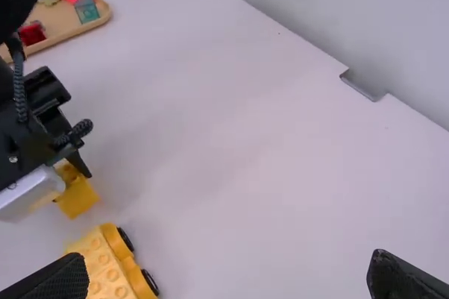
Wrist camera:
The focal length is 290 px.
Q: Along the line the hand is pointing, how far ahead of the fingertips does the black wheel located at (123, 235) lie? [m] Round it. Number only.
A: 0.15
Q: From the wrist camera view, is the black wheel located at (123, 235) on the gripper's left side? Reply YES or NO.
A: YES
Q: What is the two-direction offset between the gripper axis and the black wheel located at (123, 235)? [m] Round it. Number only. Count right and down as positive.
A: (-0.10, 0.11)
